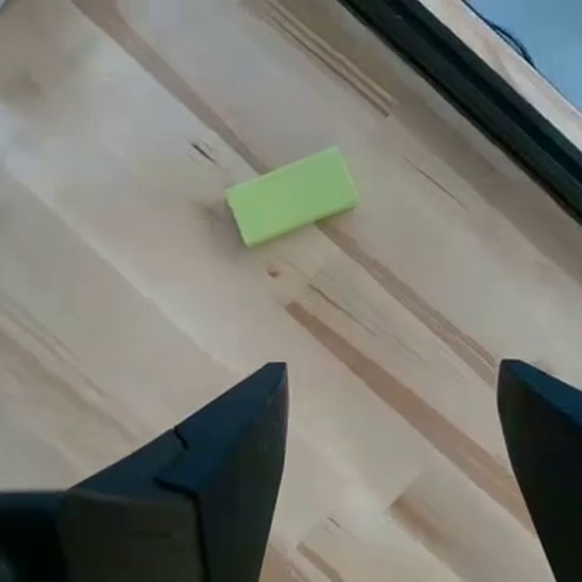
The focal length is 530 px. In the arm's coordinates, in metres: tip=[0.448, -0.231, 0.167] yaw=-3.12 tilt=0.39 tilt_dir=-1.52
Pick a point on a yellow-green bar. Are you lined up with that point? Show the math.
Yellow-green bar: pixel (291, 196)
Going straight down, the gripper lands at: (373, 339)
Error right in the picture: about -0.041 m
Error up in the picture: about 0.072 m
Picture right, in the arm's axes = (cos(yaw), sin(yaw)) = (cos(-3.12), sin(-3.12)) = (-1.000, -0.022)
Picture up, in the arm's axes = (-sin(yaw), cos(yaw)) = (0.022, -1.000)
Move = error right * picture right + error up * picture up = -0.041 * (-1.000, -0.022) + 0.072 * (0.022, -1.000) = (0.043, -0.071) m
Goal = tip + move = (0.448, -0.231) + (0.043, -0.071) = (0.491, -0.302) m
Distance to move = sqrt(0.043^2 + (-0.071)^2) = 0.083 m
Lined up (within 0.02 m)? 0.083 >= 0.02, so no
